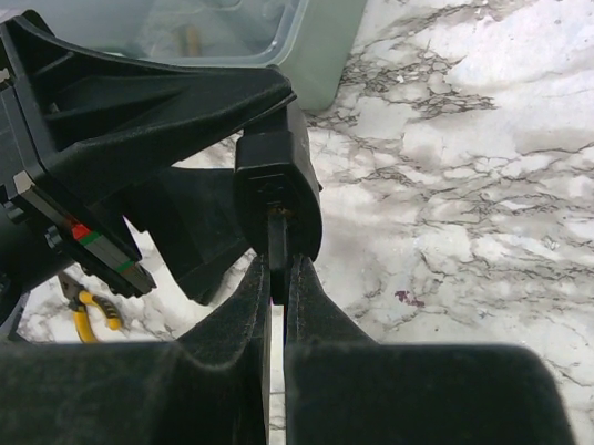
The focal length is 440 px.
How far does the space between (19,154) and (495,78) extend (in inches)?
13.54

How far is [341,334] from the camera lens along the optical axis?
82 millimetres

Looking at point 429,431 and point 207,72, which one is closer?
point 429,431

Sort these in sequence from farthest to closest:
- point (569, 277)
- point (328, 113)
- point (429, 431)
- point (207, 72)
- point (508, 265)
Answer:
point (328, 113) → point (508, 265) → point (569, 277) → point (207, 72) → point (429, 431)

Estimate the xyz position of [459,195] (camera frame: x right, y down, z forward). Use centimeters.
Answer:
(13.0, -2.2, 34.5)

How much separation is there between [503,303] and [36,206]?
0.30 metres

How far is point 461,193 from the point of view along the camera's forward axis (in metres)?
0.34

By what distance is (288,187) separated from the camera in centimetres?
14.5

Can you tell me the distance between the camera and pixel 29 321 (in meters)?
0.61

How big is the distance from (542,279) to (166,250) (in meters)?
0.26

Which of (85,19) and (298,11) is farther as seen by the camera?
(85,19)

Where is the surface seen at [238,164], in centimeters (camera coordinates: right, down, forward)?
(-1.9, -1.9, 14.0)

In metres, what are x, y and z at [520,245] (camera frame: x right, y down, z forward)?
(0.164, 0.017, 0.314)

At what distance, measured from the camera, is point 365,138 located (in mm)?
400

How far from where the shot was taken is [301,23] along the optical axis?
32.7cm

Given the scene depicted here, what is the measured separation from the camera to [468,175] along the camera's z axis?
13.56 inches

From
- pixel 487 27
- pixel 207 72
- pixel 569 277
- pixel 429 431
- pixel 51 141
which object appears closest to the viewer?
pixel 429 431

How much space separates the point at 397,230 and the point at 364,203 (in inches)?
1.61

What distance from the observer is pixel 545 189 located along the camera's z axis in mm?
313

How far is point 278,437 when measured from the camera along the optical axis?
1.235 ft

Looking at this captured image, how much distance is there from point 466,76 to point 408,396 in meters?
0.39

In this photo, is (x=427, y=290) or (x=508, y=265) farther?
(x=427, y=290)

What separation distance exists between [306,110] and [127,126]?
0.30 meters
